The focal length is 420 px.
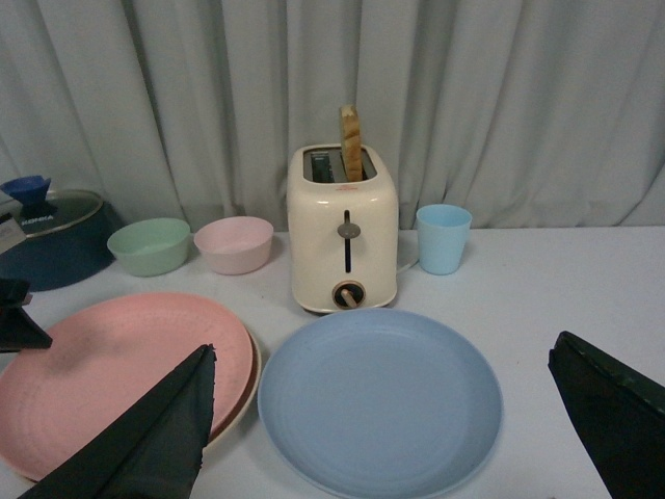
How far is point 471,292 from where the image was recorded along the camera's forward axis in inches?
22.26

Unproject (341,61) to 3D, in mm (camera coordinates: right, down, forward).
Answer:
(11, -260, 557)

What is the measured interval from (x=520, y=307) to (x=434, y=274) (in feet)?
0.402

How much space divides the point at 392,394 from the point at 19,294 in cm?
36.4

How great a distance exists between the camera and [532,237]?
68.8cm

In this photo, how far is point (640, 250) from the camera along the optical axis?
64.2 centimetres

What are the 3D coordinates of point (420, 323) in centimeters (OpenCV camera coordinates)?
(9.9, 7.9, 46.9)

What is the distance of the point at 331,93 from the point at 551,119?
0.321 m

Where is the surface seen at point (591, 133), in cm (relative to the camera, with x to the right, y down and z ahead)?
(38.5, -18.0, 60.9)

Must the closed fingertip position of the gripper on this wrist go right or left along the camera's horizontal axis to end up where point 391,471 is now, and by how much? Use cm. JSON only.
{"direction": "right", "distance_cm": 4.0}

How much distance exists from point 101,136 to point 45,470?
46.0cm

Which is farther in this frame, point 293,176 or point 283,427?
point 293,176

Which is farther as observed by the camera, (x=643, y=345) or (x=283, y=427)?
(x=643, y=345)

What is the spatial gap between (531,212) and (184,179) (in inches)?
22.67

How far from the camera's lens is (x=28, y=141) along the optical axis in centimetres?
62.5

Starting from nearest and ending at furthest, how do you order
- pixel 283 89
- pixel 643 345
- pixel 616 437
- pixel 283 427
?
pixel 616 437 < pixel 283 427 < pixel 643 345 < pixel 283 89

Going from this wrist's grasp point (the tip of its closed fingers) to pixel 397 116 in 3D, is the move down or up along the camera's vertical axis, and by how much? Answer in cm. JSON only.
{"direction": "up", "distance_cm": 21.7}

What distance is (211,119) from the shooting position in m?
0.594

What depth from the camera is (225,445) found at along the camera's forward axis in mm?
373

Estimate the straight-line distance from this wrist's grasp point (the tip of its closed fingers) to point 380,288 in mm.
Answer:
403

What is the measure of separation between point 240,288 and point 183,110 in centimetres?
27.3

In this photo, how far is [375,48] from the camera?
21.08 inches

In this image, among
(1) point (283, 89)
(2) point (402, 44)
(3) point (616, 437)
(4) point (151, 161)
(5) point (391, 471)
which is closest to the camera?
(3) point (616, 437)

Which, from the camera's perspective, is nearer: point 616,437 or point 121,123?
point 616,437

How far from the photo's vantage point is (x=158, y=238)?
67.7 cm

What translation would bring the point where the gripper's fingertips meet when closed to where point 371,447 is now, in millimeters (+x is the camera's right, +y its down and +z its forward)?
(26, 146, 259)

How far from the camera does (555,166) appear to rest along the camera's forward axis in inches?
25.23
